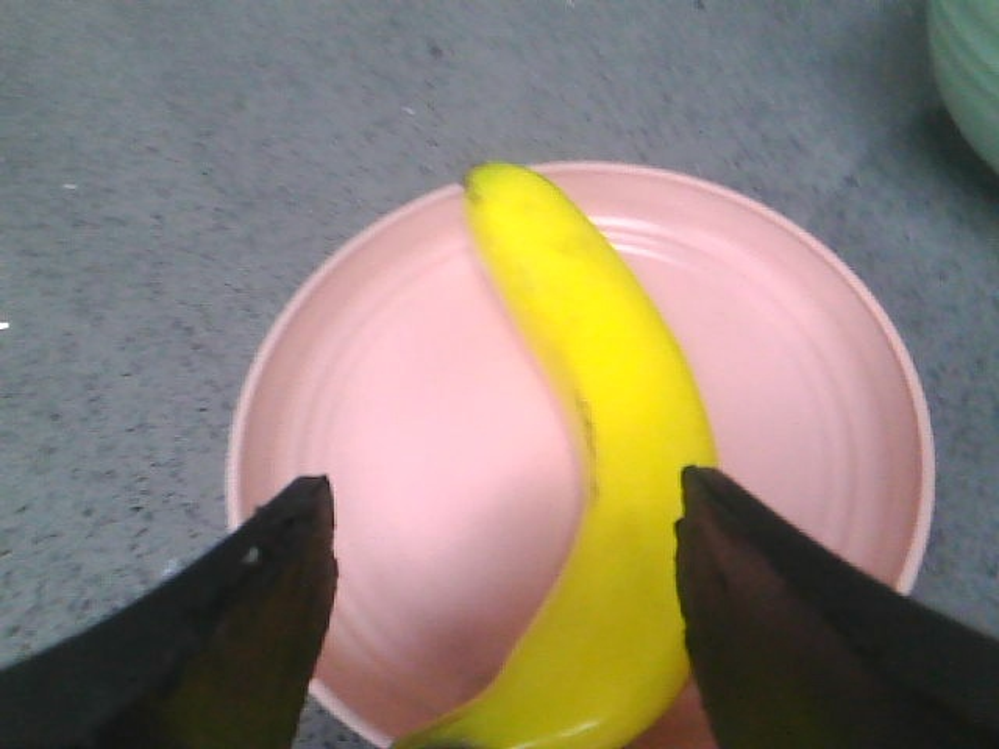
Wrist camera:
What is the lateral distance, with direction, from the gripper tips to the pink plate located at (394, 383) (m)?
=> Left 0.033 meters.
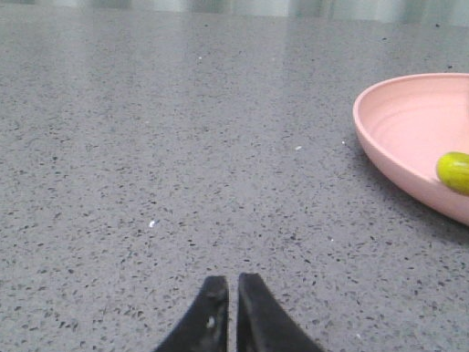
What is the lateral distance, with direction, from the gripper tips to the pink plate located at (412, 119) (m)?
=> Right 0.132 meters.
